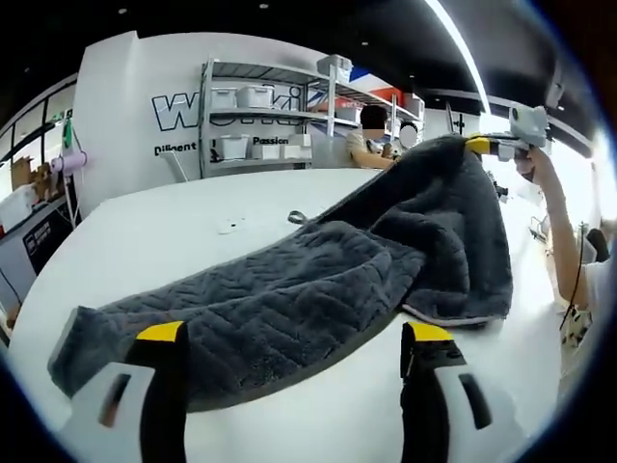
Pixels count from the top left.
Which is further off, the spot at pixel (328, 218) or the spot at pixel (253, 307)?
spot at pixel (328, 218)
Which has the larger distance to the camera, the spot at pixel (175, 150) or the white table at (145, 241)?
spot at pixel (175, 150)
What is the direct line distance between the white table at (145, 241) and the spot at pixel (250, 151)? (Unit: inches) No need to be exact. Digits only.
92
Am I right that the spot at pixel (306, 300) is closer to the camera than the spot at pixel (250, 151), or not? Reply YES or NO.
YES.
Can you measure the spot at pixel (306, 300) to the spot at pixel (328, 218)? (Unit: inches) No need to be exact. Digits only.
7
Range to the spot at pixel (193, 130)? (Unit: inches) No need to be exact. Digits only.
79
